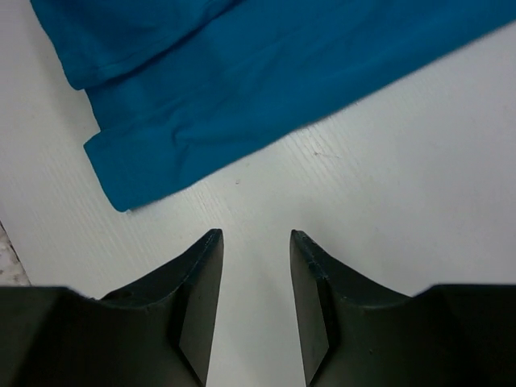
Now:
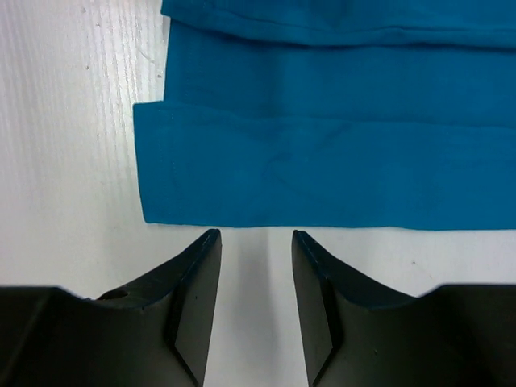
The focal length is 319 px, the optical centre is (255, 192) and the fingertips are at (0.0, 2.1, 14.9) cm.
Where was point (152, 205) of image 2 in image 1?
[119, 199]
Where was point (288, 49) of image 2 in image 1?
[157, 60]
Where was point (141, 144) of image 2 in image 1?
[96, 164]
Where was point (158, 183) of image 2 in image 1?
[116, 183]
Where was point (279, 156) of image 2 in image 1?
[180, 126]
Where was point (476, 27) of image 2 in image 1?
out of view
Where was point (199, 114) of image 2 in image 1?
[121, 127]
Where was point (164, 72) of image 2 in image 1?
[95, 118]
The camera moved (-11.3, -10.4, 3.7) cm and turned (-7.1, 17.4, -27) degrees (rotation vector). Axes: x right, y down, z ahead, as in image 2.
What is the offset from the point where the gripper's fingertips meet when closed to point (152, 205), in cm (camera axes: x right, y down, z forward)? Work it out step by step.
In image 1: (119, 199)
Lens distortion: small
Corrected for the turn = (119, 199) rotated by (7.1, -17.4, 27) degrees = (8, 55)
Parallax in y = 55 - 205 = -150 px
Pixels from centre = 55 - 192 = -137 px
Depth = (focal length · move down - pixels from centre · move ahead) / parallax = (319 · (-10.4) - (-137) · 3.7) / (-150) = (-3317.6 - (-506.9)) / (-150) = -2810.7 / (-150) = 18.7 cm
Right of the camera = (x - centre x) · depth / focal length = (152 - 255) · 18.7 / 319 = -6.0 cm
Down from the camera = (y - centre y) · depth / focal length = (205 - 192) · 18.7 / 319 = 0.8 cm
From the fingertips = (right, down, depth) - fingertips = (-6.0, 0.8, 18.7) - (0.0, 2.1, 14.9) = (-6.0, -1.3, 3.8) cm
Between the fingers? no
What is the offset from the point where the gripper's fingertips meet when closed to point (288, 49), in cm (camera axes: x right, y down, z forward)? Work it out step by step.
In image 1: (157, 60)
Lens distortion: small
Corrected for the turn = (157, 60) rotated by (7.1, -17.4, 27) degrees = (129, -71)
Parallax in x = 129 - 288 = -159 px
Pixels from centre = 129 - 255 = -126 px
Depth = (focal length · move right - pixels from centre · move ahead) / parallax = (319 · (-11.3) - (-126) · 3.7) / (-159) = (-3604.7 - (-466.2)) / (-159) = -3138.5 / (-159) = 19.7 cm
Right of the camera = (x - centre x) · depth / focal length = (288 - 255) · 19.7 / 319 = 2.0 cm
Down from the camera = (y - centre y) · depth / focal length = (49 - 192) · 19.7 / 319 = -8.8 cm
From the fingertips = (right, down, depth) - fingertips = (2.0, -8.8, 19.7) - (0.0, 2.1, 14.9) = (2.0, -10.9, 4.8) cm
Between the fingers? no
